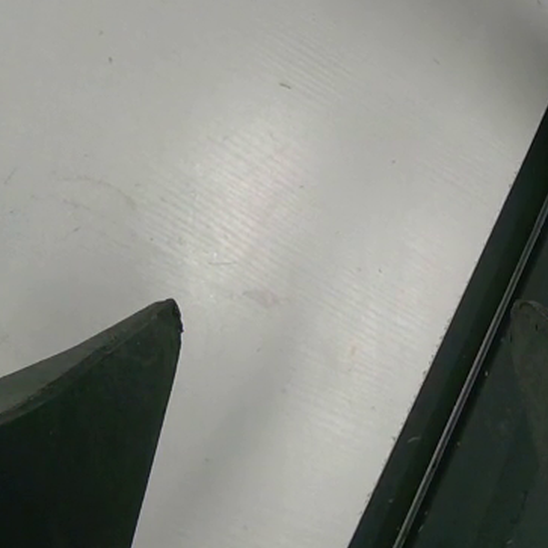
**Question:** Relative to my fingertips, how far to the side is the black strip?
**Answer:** 4.2 inches to the right.

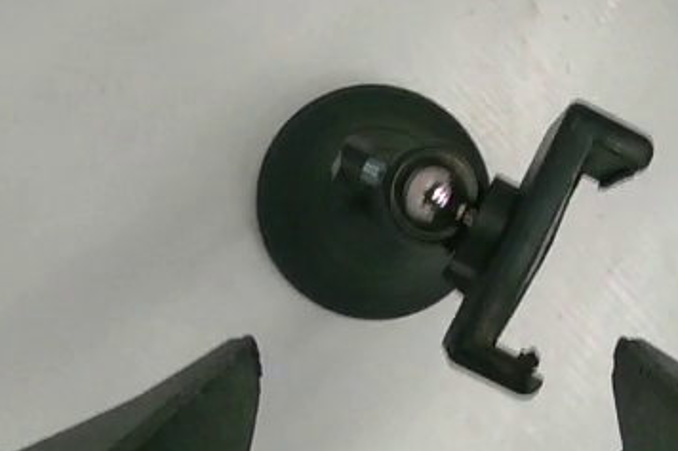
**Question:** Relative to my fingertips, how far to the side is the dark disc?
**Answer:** 2.1 inches to the left.

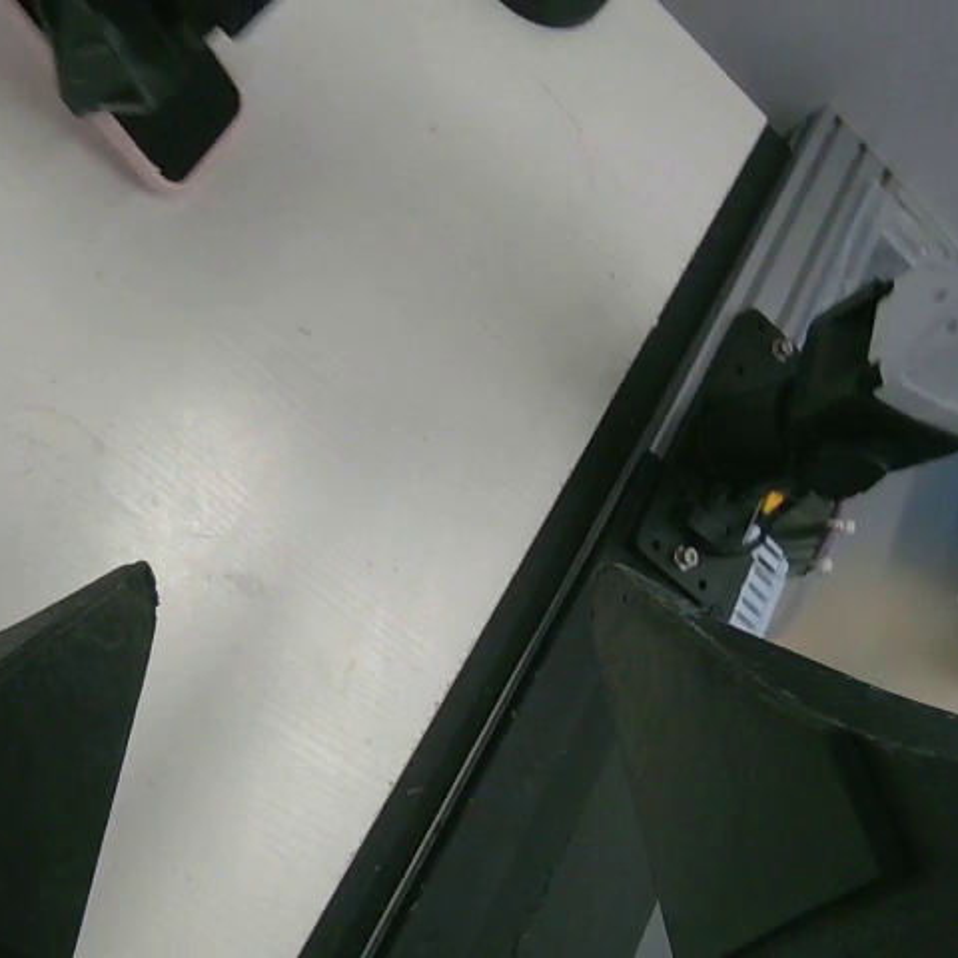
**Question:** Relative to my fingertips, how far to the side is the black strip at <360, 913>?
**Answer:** 0.3 inches to the left.

